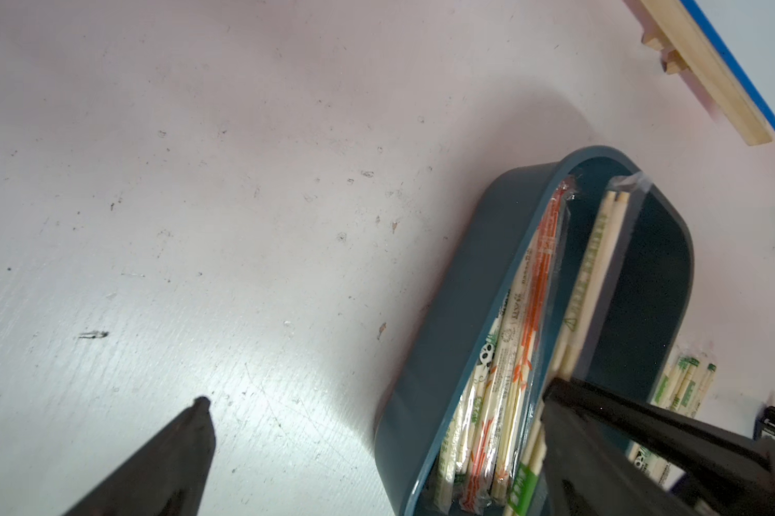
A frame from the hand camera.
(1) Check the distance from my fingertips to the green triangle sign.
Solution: Around 15 cm to the green triangle sign.
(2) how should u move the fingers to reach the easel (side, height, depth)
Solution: Go 23 cm to the right, 9 cm up and 22 cm forward.
